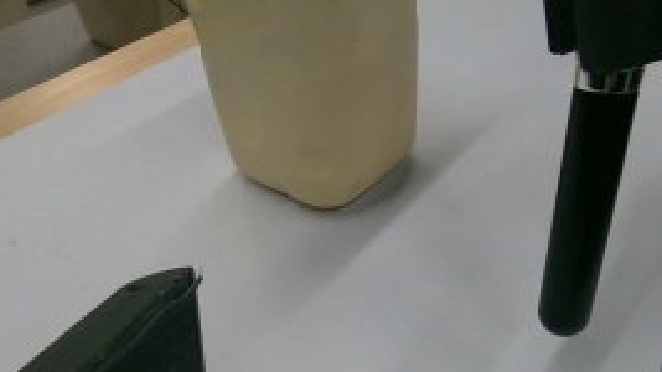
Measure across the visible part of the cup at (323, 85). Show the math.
Actual size ≈ 9.6 cm
Edges: (209, 85), (415, 85)
Apparent size = 415 − 209 = 206 px
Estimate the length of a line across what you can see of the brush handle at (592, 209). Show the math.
Actual size ≈ 1.5 cm
Edges: (556, 203), (613, 213)
Apparent size = √((613 − 556)² + (213 − 203)²) = 58 px
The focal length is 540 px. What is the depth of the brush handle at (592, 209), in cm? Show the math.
Depth = focal length × actual size / apparent size = 540 × 1.5 / 58 = 14.0 cm
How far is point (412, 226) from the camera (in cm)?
26.1
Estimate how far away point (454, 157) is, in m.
0.298
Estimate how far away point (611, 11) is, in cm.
11.6
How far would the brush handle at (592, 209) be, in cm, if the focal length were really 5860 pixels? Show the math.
Depth = focal length × actual size / apparent size = 5860 × 1.5 / 58 = 151.6 cm
